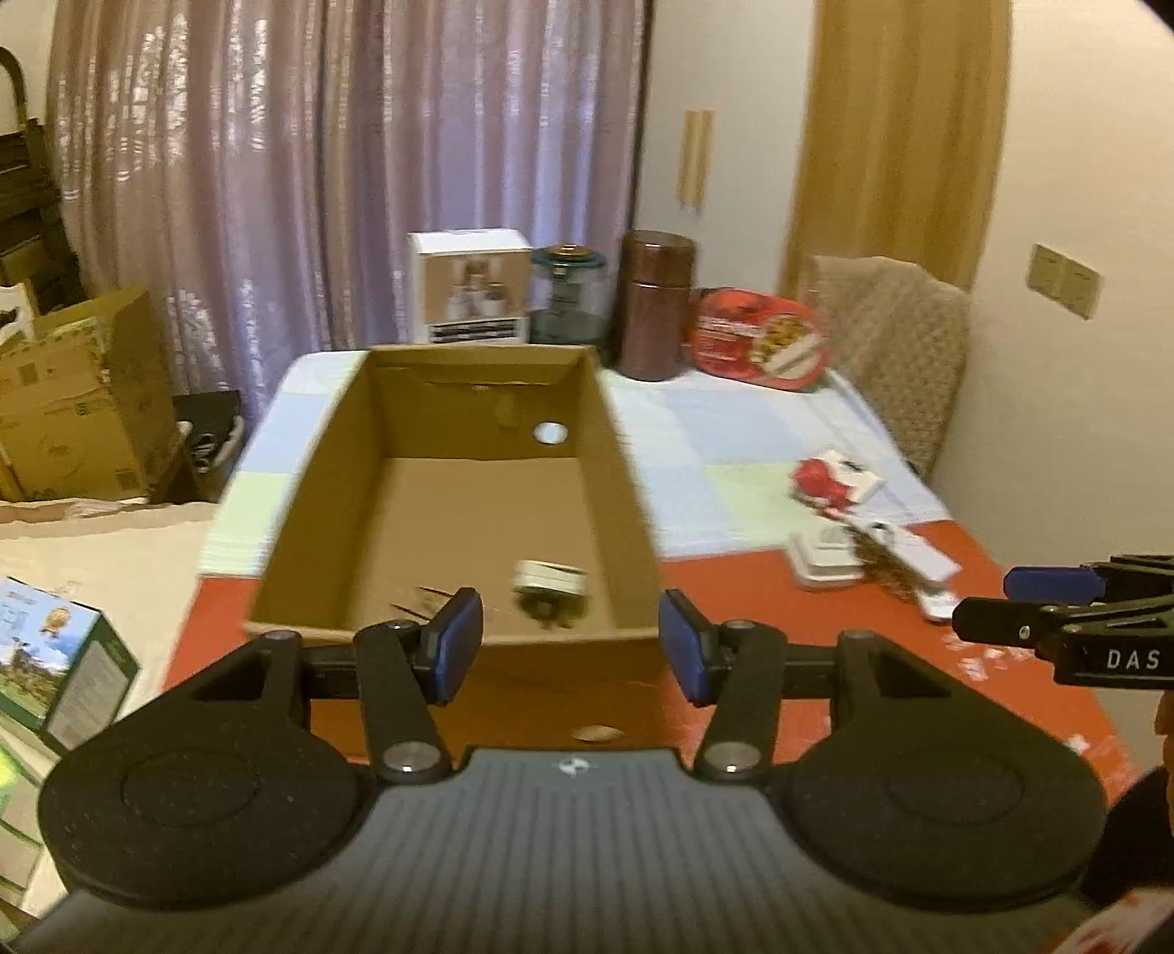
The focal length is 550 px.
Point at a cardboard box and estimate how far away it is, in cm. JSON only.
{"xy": [430, 481], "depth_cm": 53.2}
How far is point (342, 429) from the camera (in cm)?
40.9
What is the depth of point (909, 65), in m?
0.61
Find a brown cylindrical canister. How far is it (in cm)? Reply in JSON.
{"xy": [658, 260], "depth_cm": 66.8}
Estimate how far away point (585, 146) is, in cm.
138.7
